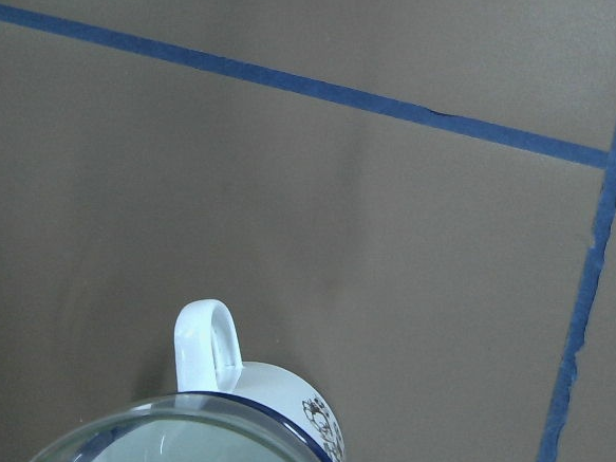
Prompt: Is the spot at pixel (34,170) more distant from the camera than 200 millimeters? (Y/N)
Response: Y

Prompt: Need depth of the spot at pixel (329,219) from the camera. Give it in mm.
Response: 266 millimeters

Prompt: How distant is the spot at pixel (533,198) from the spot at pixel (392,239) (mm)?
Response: 77 millimeters

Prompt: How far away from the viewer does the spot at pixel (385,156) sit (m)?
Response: 0.266 meters

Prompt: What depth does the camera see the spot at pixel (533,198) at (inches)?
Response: 10.2 inches

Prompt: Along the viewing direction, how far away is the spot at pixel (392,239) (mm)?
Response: 263 millimeters

